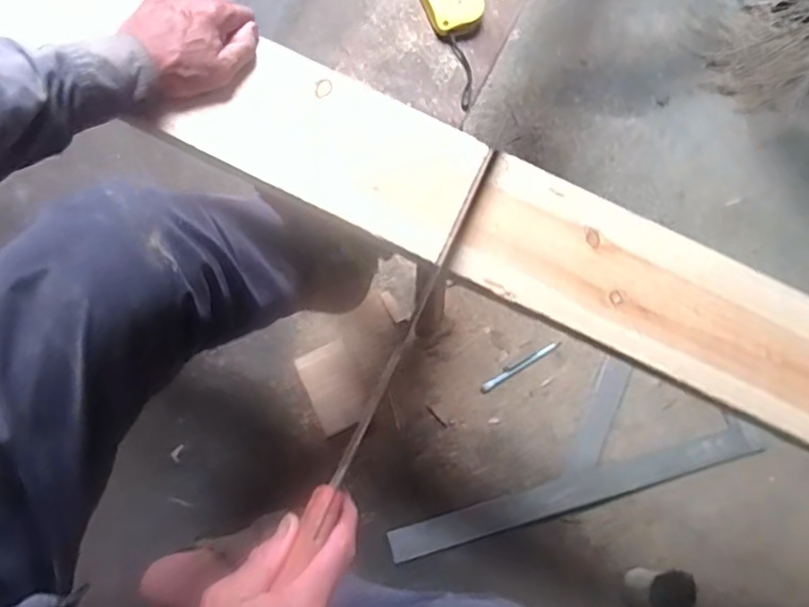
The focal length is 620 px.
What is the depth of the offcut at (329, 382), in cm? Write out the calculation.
Opposite edges: (316, 348), (350, 429)
Physical size ~ 13.2 cm
Size in pixels = sqrt((350 - 316)**2 + (429 - 348)**2) = 88 px
Depth = focal length * physical size / size in pixels = 620 * 13.2 / 88 = 93.0 cm
